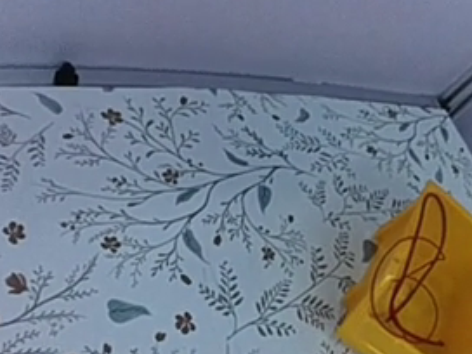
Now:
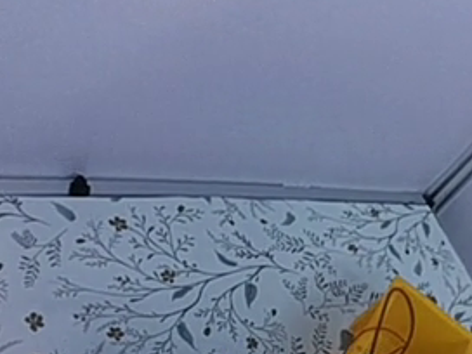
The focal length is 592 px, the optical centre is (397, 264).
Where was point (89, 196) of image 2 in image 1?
[78, 86]
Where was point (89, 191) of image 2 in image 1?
[77, 81]
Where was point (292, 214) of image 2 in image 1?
[306, 110]
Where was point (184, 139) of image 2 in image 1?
[189, 21]
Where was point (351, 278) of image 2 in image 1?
[371, 183]
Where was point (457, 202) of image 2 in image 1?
out of view
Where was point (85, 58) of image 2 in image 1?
out of view
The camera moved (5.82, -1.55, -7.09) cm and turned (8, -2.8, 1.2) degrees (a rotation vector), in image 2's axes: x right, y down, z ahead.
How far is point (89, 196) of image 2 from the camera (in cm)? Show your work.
Match in image 1: (78, 86)
Lens distortion: too large to triangulate
Depth ≈ 55.5 cm
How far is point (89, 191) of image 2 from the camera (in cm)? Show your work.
Match in image 1: (77, 81)
Lens distortion: too large to triangulate
Depth ≈ 55.8 cm
